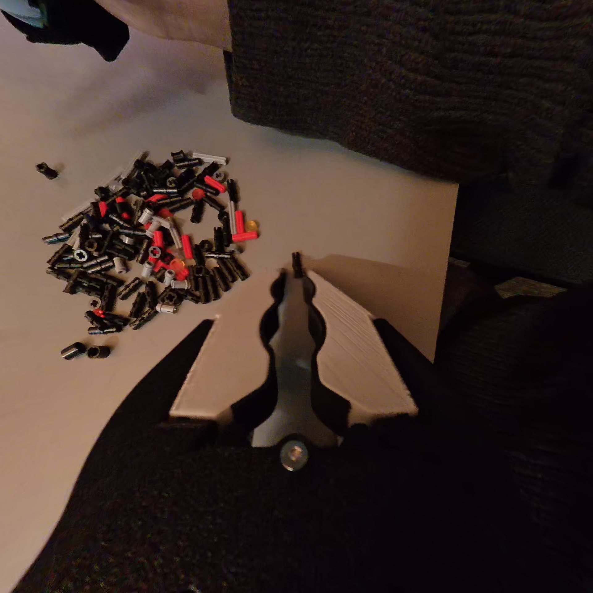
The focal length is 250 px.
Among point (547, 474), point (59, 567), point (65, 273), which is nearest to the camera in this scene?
point (59, 567)

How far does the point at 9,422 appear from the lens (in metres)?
0.137

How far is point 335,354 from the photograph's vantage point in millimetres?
81

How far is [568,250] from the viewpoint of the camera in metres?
0.221

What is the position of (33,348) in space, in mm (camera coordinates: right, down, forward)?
(-155, 30, 146)

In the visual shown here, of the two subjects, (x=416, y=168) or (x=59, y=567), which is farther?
(x=416, y=168)

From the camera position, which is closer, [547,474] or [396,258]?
[547,474]

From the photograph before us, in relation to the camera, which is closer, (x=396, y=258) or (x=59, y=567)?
(x=59, y=567)

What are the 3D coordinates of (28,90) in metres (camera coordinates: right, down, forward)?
(-0.203, -0.155, 0.188)

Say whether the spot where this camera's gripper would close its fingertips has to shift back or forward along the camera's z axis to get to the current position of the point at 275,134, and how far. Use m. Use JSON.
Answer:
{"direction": "forward", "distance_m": 0.026}

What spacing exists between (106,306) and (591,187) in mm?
304

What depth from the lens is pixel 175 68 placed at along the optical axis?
192mm

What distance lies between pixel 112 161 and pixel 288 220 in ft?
0.432

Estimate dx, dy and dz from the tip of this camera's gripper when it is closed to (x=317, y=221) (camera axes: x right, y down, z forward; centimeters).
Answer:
(1.4, -3.5, 1.1)

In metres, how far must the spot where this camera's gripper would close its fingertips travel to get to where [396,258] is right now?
0.064

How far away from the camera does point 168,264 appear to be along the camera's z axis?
15.4 centimetres

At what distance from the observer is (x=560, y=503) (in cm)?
9.9

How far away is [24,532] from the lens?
0.126 meters

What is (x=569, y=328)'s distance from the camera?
0.429ft

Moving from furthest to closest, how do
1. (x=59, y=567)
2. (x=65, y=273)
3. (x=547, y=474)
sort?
(x=65, y=273) → (x=547, y=474) → (x=59, y=567)

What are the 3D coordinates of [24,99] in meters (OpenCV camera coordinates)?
(-0.203, -0.147, 0.186)

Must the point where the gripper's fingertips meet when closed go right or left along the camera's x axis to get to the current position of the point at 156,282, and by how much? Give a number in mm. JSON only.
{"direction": "left", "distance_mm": 87}

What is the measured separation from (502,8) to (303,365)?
0.598ft

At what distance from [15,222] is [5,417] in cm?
12.1

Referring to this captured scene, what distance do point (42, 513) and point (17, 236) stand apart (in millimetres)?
163

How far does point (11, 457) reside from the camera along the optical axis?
13.3 cm

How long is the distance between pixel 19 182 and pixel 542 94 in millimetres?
314
